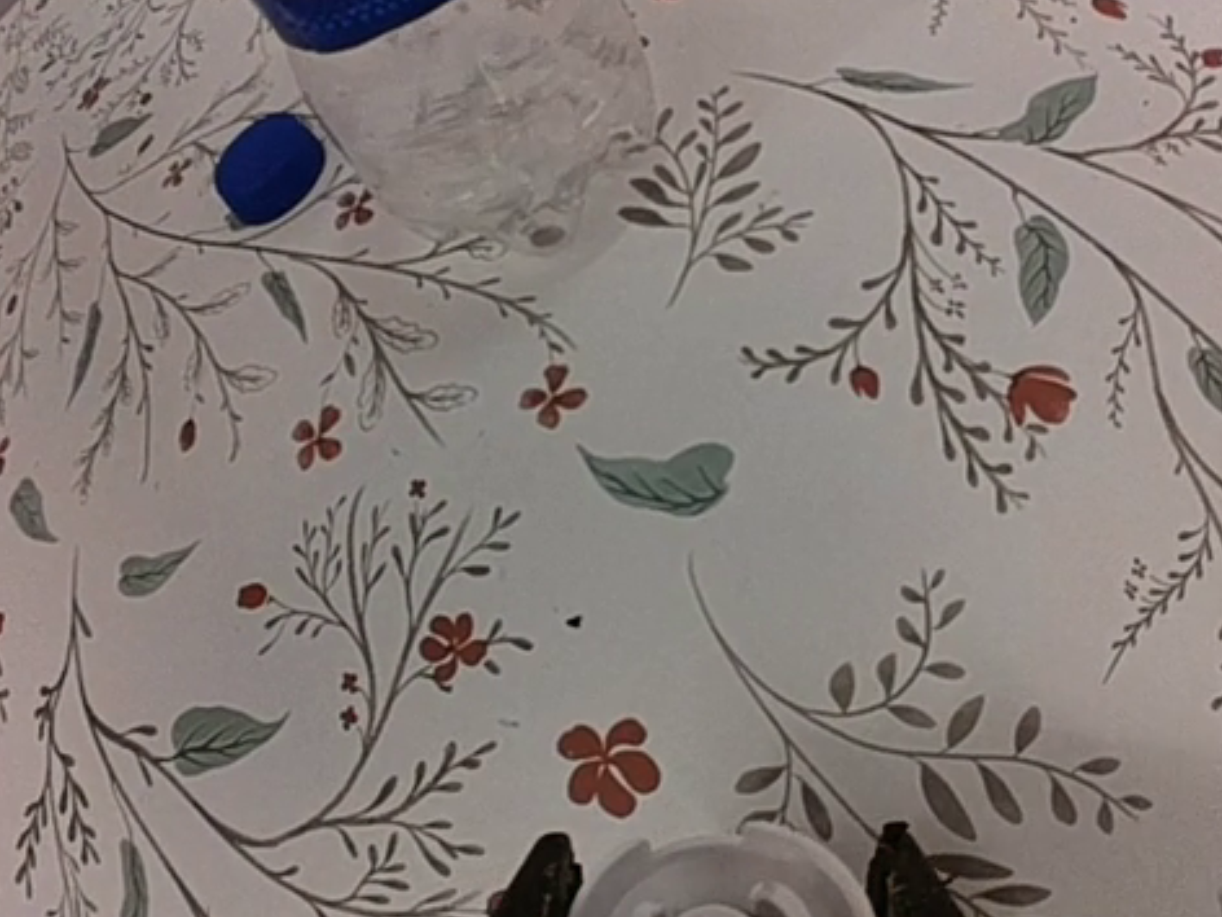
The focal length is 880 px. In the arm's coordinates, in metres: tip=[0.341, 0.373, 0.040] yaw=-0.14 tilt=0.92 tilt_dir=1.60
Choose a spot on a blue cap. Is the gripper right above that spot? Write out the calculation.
Blue cap: at (270, 169)
Going straight down, the gripper lands at: (724, 869)
Error right in the image ≈ -0.121 m
Error up in the image ≈ 0.156 m
Image right, in the arm's axes = (cos(yaw), sin(yaw)) = (cos(-0.14), sin(-0.14)) = (0.990, -0.140)
Image up, in the arm's axes = (-sin(yaw), cos(yaw)) = (0.140, 0.990)
Move = error right · image right + error up · image up = -0.121 · (0.990, -0.140) + 0.156 · (0.140, 0.990) = (-0.098, 0.171) m
Goal = tip + move = (0.341, 0.373) + (-0.098, 0.171) = (0.243, 0.544) m
Distance to move = √((-0.098)² + 0.171²) = 0.197 m
Lined up (within 0.02 m)? 0.197 ≥ 0.02, so no
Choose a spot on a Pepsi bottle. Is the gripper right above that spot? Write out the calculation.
Pepsi bottle: at (441, 1)
Going straight down, the gripper lands at: (724, 869)
Error right in the image ≈ -0.032 m
Error up in the image ≈ 0.115 m
Image right, in the arm's axes = (cos(yaw), sin(yaw)) = (cos(-0.14), sin(-0.14)) = (0.990, -0.140)
Image up, in the arm's axes = (-sin(yaw), cos(yaw)) = (0.140, 0.990)
Move = error right · image right + error up · image up = -0.032 · (0.990, -0.140) + 0.115 · (0.140, 0.990) = (-0.016, 0.118) m
Goal = tip + move = (0.341, 0.373) + (-0.016, 0.118) = (0.325, 0.491) m
Distance to move = √((-0.016)² + 0.118²) = 0.119 m
Lined up (within 0.02 m)? 0.119 ≥ 0.02, so no
